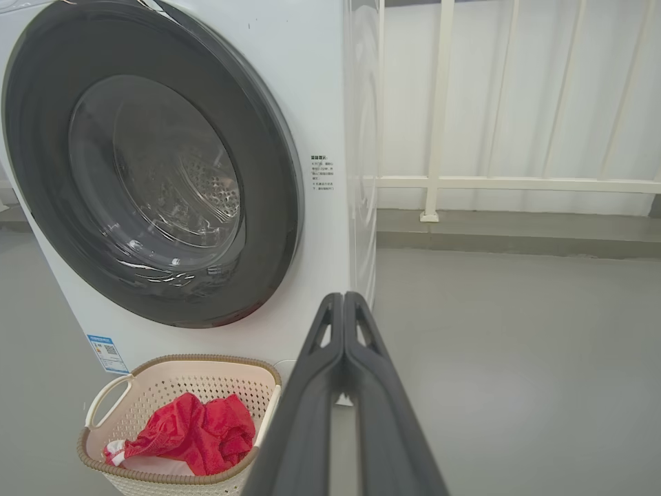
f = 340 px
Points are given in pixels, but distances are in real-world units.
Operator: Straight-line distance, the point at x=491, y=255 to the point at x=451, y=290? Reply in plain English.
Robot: The distance separating the point at x=491, y=255 and the point at x=451, y=290 is roughly 27.6 cm.
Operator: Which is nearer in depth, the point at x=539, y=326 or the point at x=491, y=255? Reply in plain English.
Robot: Between the point at x=491, y=255 and the point at x=539, y=326, the nearer to the camera turns out to be the point at x=539, y=326.
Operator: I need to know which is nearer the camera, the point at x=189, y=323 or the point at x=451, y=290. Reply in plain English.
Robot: Of the point at x=189, y=323 and the point at x=451, y=290, the one in front from the camera's view is the point at x=189, y=323.
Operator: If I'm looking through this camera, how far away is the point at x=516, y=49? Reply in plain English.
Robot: The point at x=516, y=49 is at a depth of 107.6 cm.
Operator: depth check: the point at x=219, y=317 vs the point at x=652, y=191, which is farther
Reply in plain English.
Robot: As for the point at x=219, y=317 and the point at x=652, y=191, the farther away is the point at x=652, y=191.
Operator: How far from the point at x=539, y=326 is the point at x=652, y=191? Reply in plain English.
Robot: A straight line from the point at x=652, y=191 to the point at x=539, y=326 would be 79.7 cm long.
